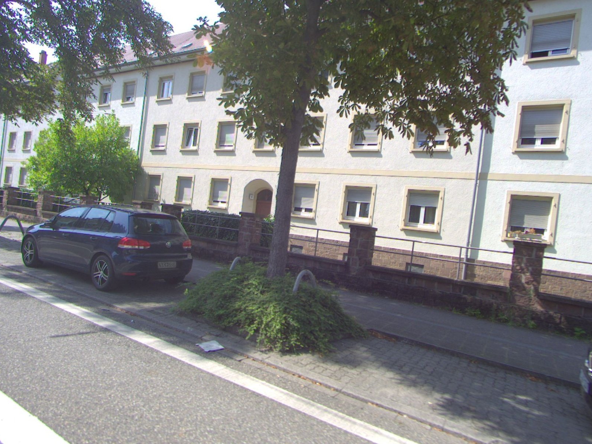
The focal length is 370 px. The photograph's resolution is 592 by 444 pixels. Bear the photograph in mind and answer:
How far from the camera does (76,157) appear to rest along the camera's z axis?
20.5m

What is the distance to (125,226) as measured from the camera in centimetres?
652

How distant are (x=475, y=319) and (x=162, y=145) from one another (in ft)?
67.4

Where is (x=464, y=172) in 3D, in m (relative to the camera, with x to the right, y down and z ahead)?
(6.26, -1.75, 13.45)

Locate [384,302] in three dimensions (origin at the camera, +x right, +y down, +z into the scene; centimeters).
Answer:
(194, 169, 786)

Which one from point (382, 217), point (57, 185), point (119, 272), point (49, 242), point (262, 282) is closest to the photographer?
point (262, 282)

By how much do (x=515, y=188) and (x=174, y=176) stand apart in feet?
57.5

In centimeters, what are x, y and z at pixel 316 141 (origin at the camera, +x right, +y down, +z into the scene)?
(34, -126, 597)

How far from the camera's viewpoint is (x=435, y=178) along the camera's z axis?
45.9ft

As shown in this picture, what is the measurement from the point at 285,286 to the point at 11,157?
37.9m

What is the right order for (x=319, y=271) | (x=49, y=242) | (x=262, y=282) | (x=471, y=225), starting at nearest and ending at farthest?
(x=262, y=282), (x=49, y=242), (x=319, y=271), (x=471, y=225)

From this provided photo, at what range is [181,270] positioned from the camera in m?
7.09

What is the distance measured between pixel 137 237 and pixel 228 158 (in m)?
13.7

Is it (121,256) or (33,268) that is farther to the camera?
(33,268)

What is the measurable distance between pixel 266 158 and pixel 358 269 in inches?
419

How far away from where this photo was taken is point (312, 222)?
54.7ft

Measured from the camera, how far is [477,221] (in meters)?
13.1

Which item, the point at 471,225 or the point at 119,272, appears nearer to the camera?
the point at 119,272

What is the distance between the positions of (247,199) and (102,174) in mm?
8504

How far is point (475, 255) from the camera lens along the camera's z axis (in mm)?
13058

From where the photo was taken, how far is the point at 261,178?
1841cm

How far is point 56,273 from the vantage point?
7451 millimetres

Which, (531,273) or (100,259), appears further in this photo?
(531,273)
